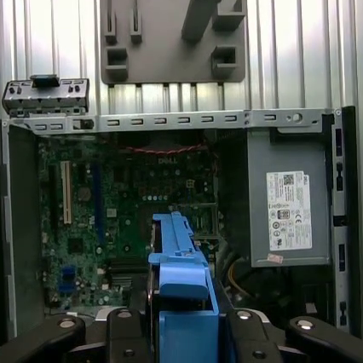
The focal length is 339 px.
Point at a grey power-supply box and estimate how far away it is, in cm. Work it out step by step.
Location: (288, 209)
Edges: (287, 143), (291, 264)
Span in pixels = √((291 − 287)² + (264 − 143)²) = 121 px
Physical span ≈ 12.0 cm
Distance from the camera = focal length × physical span ÷ span in pixels = 339 × 12.0 ÷ 121 = 33.6 cm
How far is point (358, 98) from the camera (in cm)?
49.3
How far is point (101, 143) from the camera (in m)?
0.472
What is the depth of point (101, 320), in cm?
11.2
